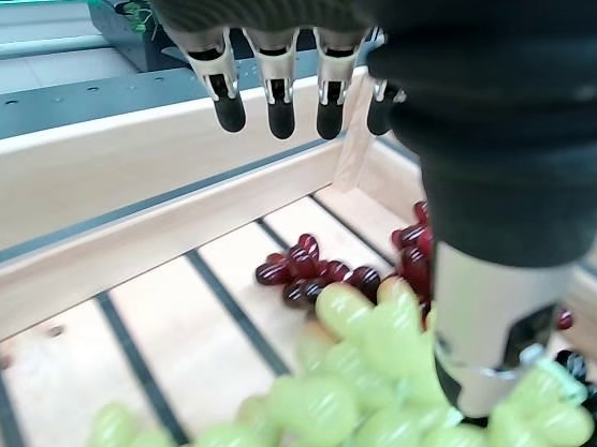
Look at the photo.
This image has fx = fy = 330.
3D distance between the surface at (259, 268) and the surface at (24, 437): 17 cm
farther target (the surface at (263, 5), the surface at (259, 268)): the surface at (259, 268)
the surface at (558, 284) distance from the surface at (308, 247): 22 cm
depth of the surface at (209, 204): 27 cm
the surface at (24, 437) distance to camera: 19 cm
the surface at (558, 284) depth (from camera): 6 cm
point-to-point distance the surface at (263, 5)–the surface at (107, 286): 25 cm
